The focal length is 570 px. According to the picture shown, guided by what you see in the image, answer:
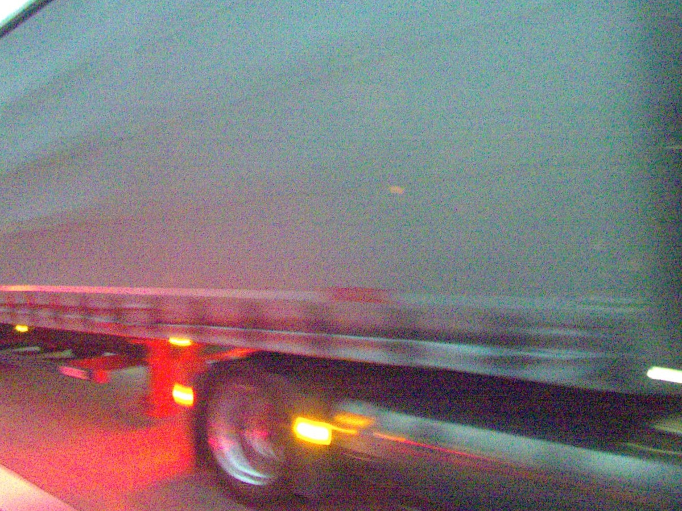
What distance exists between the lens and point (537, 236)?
2.28 m

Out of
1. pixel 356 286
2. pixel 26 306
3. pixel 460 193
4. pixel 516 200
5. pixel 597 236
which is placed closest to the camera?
pixel 597 236

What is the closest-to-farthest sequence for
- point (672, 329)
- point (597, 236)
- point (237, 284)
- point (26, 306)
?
1. point (672, 329)
2. point (597, 236)
3. point (237, 284)
4. point (26, 306)

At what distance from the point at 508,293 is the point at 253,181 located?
1.66 metres

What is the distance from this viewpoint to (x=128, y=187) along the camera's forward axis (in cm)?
422

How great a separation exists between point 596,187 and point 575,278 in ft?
1.12

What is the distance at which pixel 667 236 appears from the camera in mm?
1987

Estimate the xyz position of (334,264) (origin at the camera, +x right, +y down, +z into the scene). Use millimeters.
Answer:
(-30, 43, 2914)

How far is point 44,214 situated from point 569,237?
15.4 feet

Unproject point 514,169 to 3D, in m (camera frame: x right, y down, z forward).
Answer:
(0.72, -0.35, 2.35)

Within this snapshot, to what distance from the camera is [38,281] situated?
5331mm

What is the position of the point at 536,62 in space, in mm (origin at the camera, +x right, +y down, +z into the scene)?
(770, -739, 2239)

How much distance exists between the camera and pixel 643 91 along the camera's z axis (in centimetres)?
201

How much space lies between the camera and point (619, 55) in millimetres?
2055

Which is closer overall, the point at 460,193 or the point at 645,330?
the point at 645,330

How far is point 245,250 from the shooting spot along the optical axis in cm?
340

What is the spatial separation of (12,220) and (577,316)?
552 centimetres

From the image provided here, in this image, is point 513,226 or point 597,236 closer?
point 597,236

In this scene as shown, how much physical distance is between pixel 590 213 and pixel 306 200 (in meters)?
1.51

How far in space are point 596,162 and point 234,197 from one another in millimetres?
2058

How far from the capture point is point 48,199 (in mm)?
5074

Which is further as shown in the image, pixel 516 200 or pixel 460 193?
pixel 460 193

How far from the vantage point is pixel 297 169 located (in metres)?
3.12
